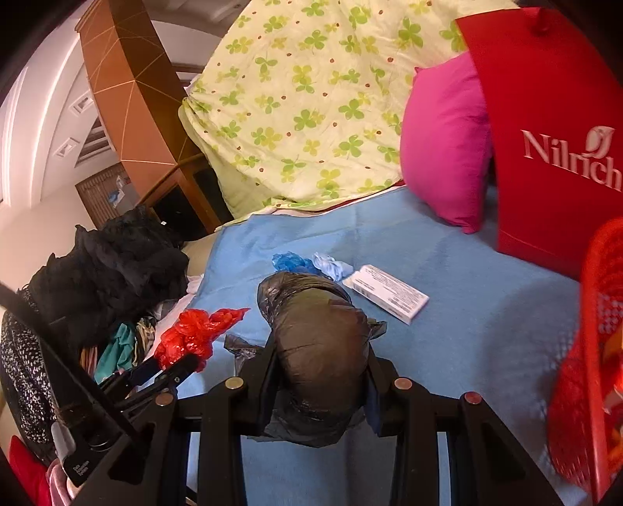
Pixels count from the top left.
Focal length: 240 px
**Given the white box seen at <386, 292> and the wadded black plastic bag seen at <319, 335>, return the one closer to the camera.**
The wadded black plastic bag.

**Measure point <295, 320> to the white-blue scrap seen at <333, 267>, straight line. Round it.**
Around 12 inches.

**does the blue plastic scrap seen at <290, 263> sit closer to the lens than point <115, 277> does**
Yes.

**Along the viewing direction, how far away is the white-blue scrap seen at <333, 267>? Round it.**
Around 16 inches.

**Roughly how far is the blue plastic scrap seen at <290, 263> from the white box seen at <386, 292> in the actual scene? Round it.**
Around 7 inches.

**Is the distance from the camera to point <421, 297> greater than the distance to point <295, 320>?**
Yes.

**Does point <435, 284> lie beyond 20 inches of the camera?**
No.

